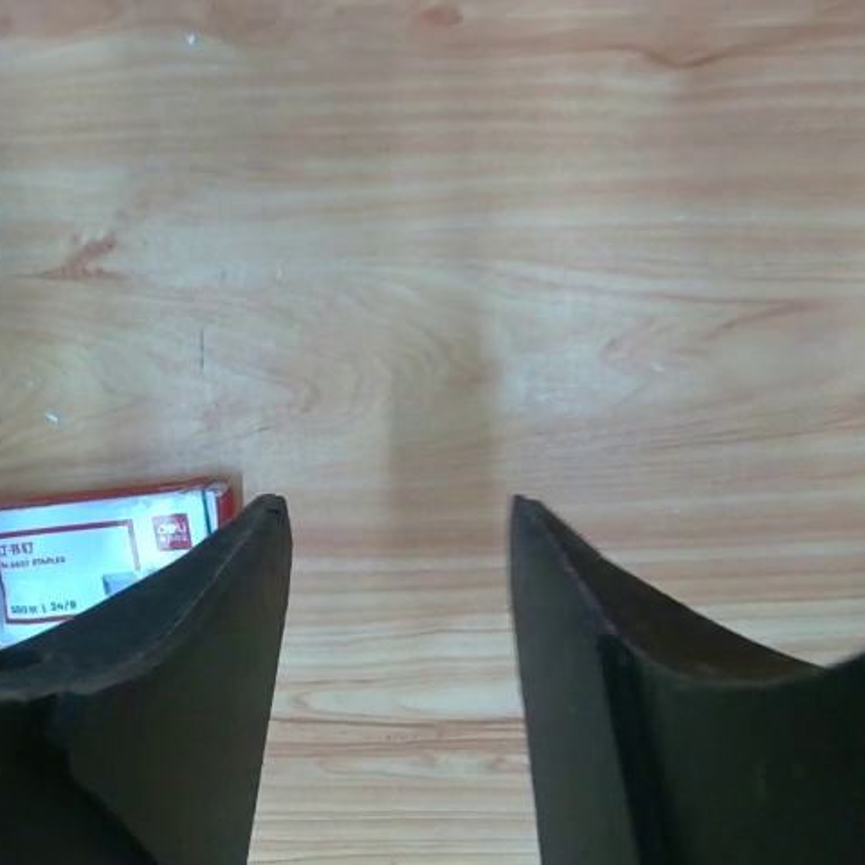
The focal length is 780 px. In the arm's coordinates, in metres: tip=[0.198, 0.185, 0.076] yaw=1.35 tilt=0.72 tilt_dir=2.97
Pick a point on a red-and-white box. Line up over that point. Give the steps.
Red-and-white box: at (72, 545)
Going straight down, the gripper lands at: (388, 455)
Offset right in the image ≈ -0.085 m
Offset up in the image ≈ -0.023 m
Image right, in the arm's axes = (cos(yaw), sin(yaw)) = (cos(1.35), sin(1.35)) = (0.219, 0.976)
Image up, in the arm's axes = (-sin(yaw), cos(yaw)) = (-0.976, 0.219)
Move = offset right × image right + offset up × image up = -0.085 × (0.219, 0.976) + (-0.023) × (-0.976, 0.219) = (0.004, -0.088) m
Goal = tip + move = (0.198, 0.185) + (0.004, -0.088) = (0.202, 0.097) m
Distance to move = √(0.004² + (-0.088)²) = 0.088 m
Lined up before moving (within 0.02 m)? 0.088 ≥ 0.02, so no
